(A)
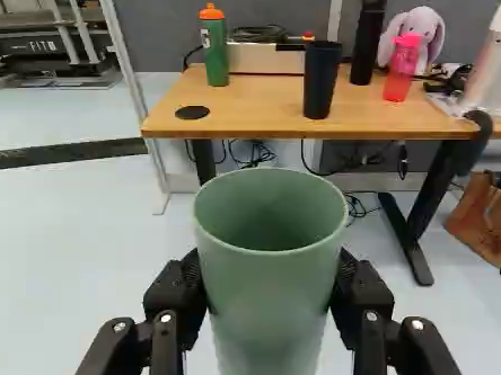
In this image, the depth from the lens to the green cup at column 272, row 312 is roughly 11.5 cm.
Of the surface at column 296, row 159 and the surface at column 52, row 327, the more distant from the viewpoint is the surface at column 296, row 159.
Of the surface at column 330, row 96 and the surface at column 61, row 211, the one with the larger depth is the surface at column 61, row 211.
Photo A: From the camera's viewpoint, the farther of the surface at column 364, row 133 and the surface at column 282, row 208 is the surface at column 364, row 133.
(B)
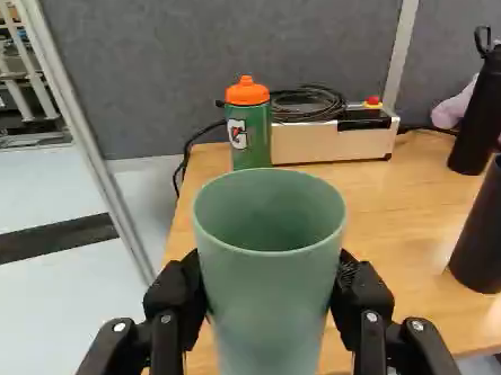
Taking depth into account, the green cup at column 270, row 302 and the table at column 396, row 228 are 40.7 cm apart.
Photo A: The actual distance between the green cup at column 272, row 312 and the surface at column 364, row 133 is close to 63.5 cm.
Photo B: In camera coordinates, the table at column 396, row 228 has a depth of 43.8 cm.
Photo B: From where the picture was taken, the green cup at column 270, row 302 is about 11.1 cm away.
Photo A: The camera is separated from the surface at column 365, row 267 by 14.7 cm.
